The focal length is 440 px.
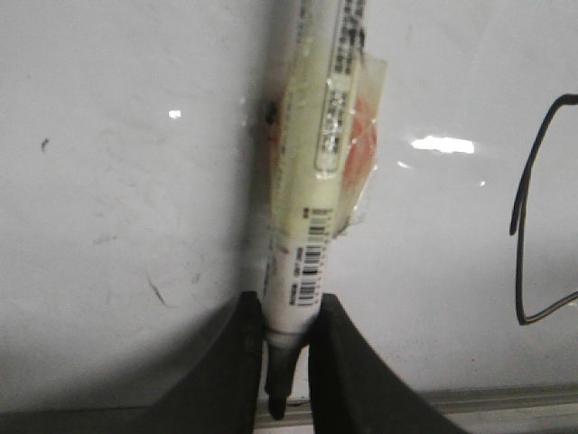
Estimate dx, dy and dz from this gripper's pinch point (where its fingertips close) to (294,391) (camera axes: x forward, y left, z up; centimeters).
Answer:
(2.0, -0.2, -2.6)

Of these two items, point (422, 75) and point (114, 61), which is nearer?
point (114, 61)

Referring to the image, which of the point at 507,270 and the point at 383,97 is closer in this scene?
the point at 383,97

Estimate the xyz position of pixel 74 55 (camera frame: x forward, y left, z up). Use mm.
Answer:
(95, 45, 30)

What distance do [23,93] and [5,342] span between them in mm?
59

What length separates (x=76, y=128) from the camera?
99 millimetres

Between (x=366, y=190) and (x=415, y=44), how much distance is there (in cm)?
4.0

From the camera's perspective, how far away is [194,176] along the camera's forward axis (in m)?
0.109

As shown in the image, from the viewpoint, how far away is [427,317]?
0.145m

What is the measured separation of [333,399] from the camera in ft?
0.252

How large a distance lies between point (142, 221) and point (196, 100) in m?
0.032

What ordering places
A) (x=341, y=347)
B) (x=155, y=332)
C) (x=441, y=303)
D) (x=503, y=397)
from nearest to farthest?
(x=341, y=347) < (x=155, y=332) < (x=441, y=303) < (x=503, y=397)

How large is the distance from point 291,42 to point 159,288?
6.9 centimetres

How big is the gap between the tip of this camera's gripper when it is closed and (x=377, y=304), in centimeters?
3.5

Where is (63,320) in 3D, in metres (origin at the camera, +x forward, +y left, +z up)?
(0.110, 0.055, -0.030)

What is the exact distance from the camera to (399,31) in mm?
115

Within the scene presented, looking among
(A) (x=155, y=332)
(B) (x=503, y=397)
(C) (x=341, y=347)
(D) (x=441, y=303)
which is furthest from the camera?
(B) (x=503, y=397)

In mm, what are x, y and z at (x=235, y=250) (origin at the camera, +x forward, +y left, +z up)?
(118, 14, -14)

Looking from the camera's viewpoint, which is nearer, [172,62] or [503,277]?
[172,62]

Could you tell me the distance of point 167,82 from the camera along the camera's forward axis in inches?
3.99

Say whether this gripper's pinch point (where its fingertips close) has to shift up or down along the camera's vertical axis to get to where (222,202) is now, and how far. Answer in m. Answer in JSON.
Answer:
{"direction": "up", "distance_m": 0.032}

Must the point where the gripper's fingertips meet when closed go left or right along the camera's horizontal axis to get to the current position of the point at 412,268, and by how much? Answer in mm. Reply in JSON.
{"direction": "right", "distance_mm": 38}

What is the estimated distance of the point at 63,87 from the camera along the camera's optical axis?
0.096 m

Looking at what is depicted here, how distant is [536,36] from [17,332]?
15.7 centimetres

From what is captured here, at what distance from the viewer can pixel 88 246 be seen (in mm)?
106

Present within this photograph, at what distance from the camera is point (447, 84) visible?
0.123 m

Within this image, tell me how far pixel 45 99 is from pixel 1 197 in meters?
0.024
